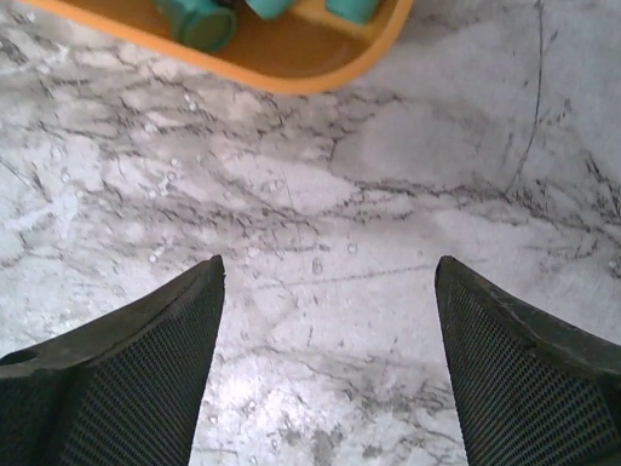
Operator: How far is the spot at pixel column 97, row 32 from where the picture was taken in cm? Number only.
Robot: 26.2
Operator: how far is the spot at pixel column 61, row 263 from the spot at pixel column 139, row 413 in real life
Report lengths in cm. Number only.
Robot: 21.4
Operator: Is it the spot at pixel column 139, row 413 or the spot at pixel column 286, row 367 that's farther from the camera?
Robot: spot at pixel column 286, row 367
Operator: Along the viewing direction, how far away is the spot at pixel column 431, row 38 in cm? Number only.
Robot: 25.2
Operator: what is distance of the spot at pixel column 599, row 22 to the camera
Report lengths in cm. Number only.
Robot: 24.5
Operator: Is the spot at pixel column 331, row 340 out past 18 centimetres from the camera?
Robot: yes
